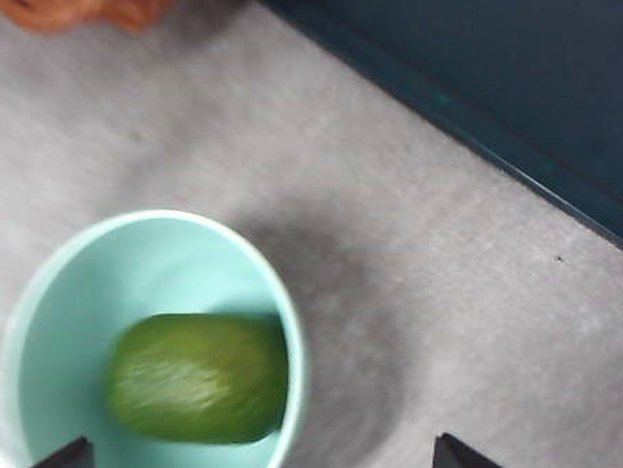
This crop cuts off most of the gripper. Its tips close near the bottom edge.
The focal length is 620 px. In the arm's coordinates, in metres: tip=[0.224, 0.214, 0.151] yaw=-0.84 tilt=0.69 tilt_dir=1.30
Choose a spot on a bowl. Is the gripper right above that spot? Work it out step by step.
Bowl: pixel (87, 310)
Going straight down, the gripper lands at: (400, 446)
Error right in the picture ~ -0.117 m
Error up in the picture ~ 0.052 m
Picture right, in the arm's axes = (cos(yaw), sin(yaw)) = (cos(-0.84), sin(-0.84)) = (0.667, -0.745)
Picture up, in the arm's axes = (-sin(yaw), cos(yaw)) = (0.745, 0.667)
Move = error right * picture right + error up * picture up = -0.117 * (0.667, -0.745) + 0.052 * (0.745, 0.667) = (-0.039, 0.122) m
Target = tip + move = (0.224, 0.214) + (-0.039, 0.122) = (0.185, 0.336) m
Length of the move = sqrt((-0.039)**2 + 0.122**2) = 0.128 m
Lined up (within 0.02 m)? 0.128 >= 0.02, so no
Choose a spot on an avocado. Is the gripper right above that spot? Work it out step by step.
Avocado: pixel (198, 378)
Going straight down, the gripper lands at: (400, 446)
Error right in the picture ~ -0.060 m
Error up in the picture ~ 0.023 m
Picture right, in the arm's axes = (cos(yaw), sin(yaw)) = (cos(-0.84), sin(-0.84)) = (0.667, -0.745)
Picture up, in the arm's axes = (-sin(yaw), cos(yaw)) = (0.745, 0.667)
Move = error right * picture right + error up * picture up = -0.060 * (0.667, -0.745) + 0.023 * (0.745, 0.667) = (-0.023, 0.060) m
Target = tip + move = (0.224, 0.214) + (-0.023, 0.060) = (0.201, 0.274) m
Length of the move = sqrt((-0.023)**2 + 0.060**2) = 0.064 m
Lined up (within 0.02 m)? 0.064 >= 0.02, so no
